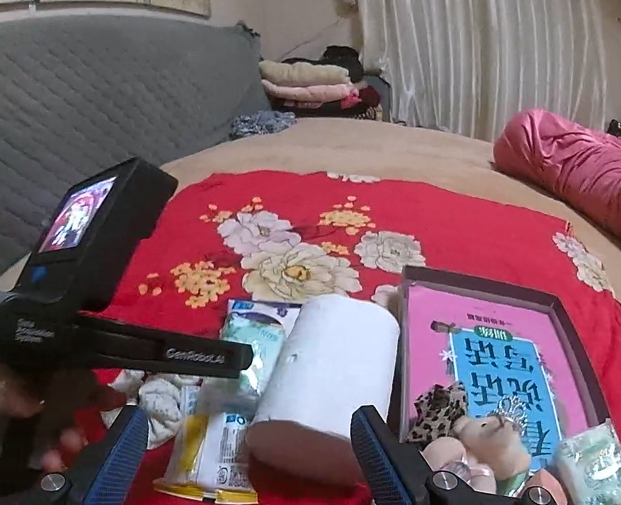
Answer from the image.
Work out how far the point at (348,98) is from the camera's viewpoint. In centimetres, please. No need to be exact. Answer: 187 centimetres.
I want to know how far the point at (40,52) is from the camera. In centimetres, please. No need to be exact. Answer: 55 centimetres.
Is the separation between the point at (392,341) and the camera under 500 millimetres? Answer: Yes.
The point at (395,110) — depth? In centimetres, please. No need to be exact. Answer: 264 centimetres.
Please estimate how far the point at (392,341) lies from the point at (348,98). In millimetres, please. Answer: 1881 millimetres.
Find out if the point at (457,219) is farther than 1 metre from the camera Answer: No.
